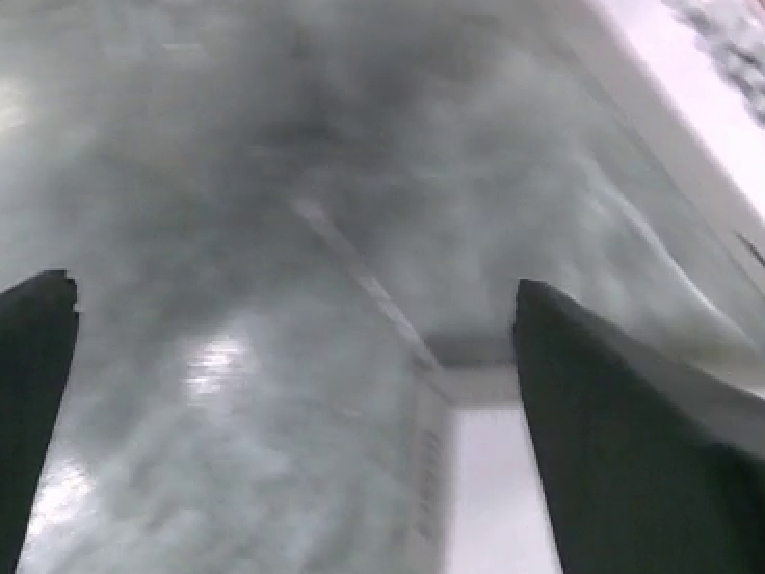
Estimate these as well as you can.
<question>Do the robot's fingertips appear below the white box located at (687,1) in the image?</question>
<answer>Yes.</answer>
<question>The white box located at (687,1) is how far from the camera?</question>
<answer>21.4 centimetres.</answer>
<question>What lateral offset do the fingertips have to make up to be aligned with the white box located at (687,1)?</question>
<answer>Right: 10.0 centimetres.</answer>
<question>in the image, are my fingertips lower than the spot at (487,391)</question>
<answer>No.</answer>
